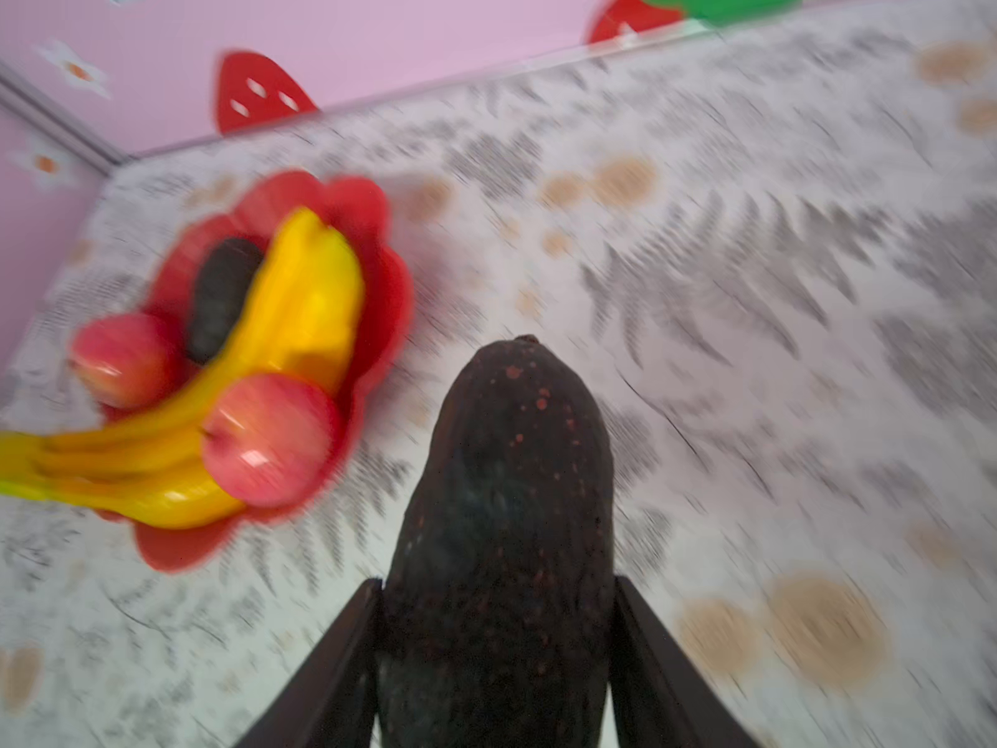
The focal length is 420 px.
**If the small red-pink apple at (273, 424) and the dark bumpy oval fruit at (235, 258) swapped places, would the small red-pink apple at (273, 424) look smaller to the camera afterward?**
yes

**If the gripper traveled in a straight line from the camera to each object, which trip would be longer, the dark bumpy oval fruit at (235, 258) or the small red-pink apple at (273, 424)?**
the dark bumpy oval fruit

